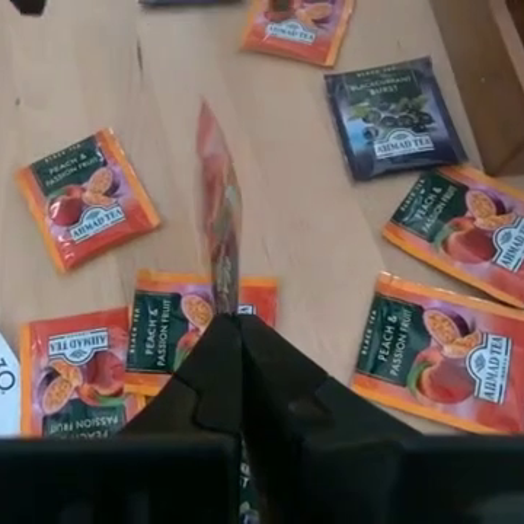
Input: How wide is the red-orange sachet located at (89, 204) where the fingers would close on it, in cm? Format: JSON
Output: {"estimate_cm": 6.3}
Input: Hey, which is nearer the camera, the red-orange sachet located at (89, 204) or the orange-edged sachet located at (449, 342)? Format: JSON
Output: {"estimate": "orange-edged sachet"}
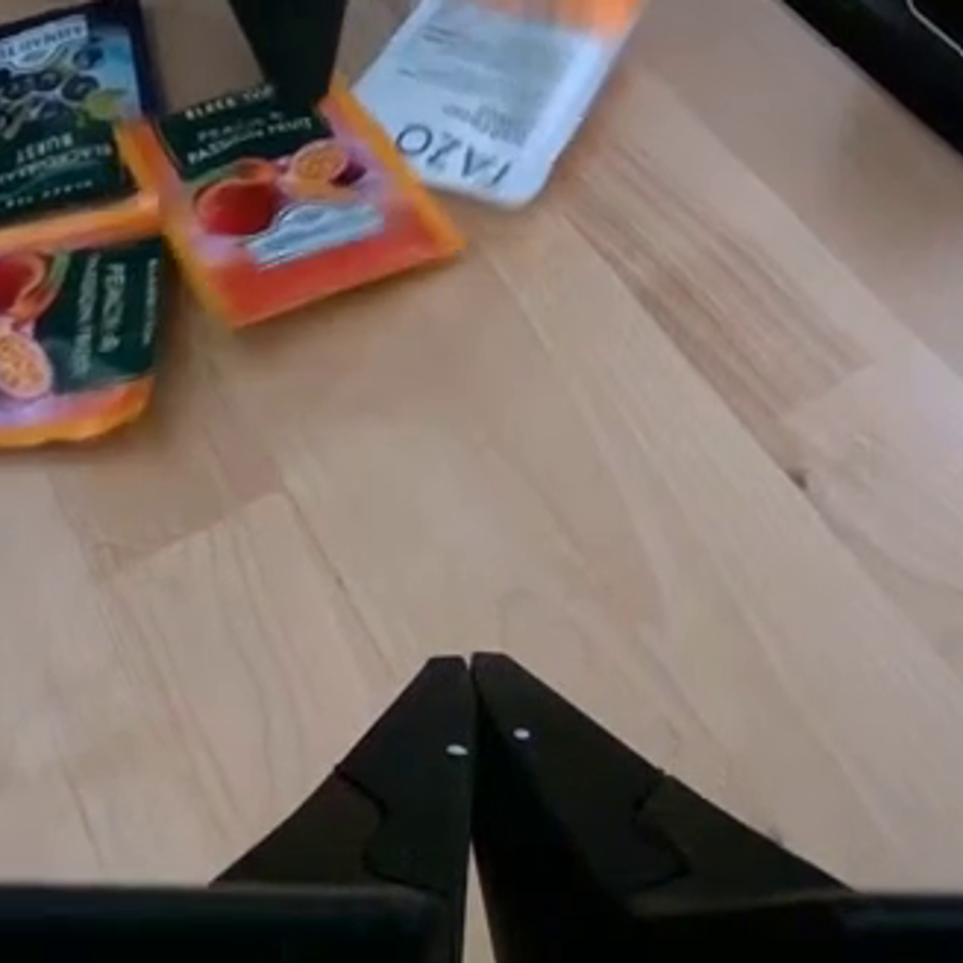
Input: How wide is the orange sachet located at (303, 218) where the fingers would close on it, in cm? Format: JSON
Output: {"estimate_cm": 6.2}
